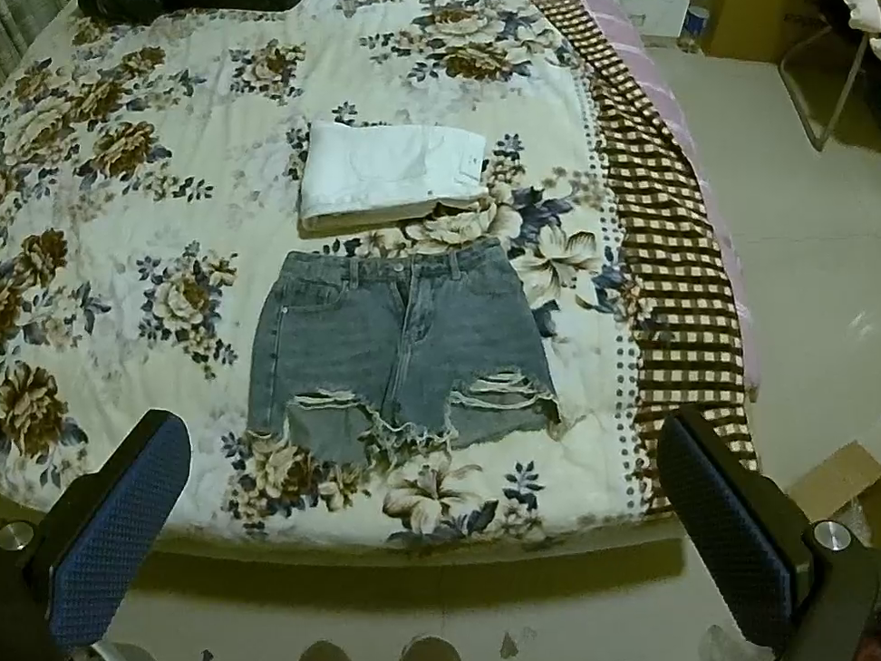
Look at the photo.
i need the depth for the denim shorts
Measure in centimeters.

84.5

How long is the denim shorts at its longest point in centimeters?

45.2

